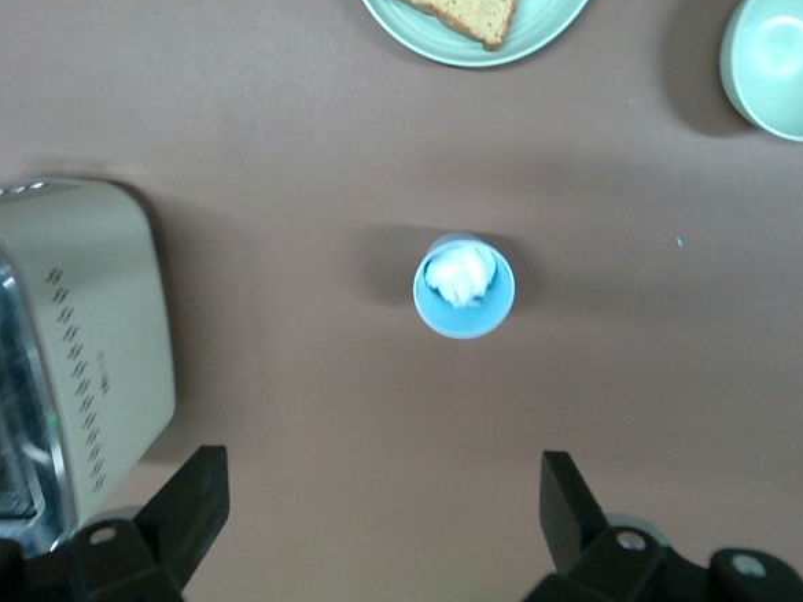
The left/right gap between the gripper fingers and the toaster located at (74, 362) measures 0.221 m left.
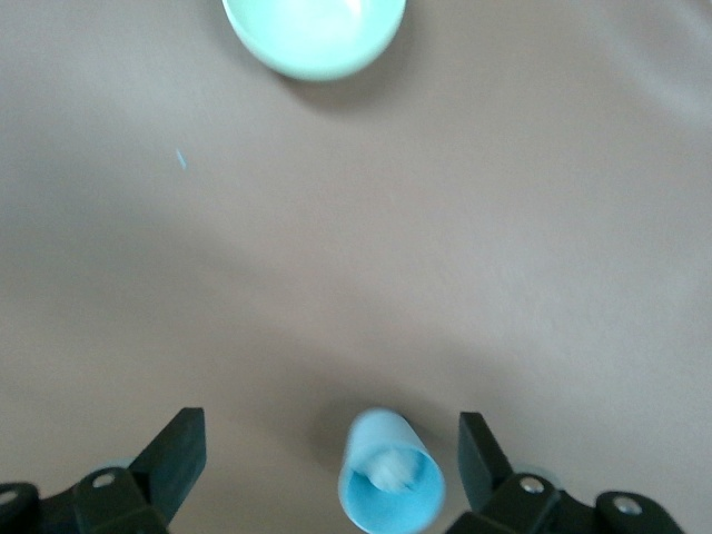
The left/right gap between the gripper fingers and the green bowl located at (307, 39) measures 0.032 m left.
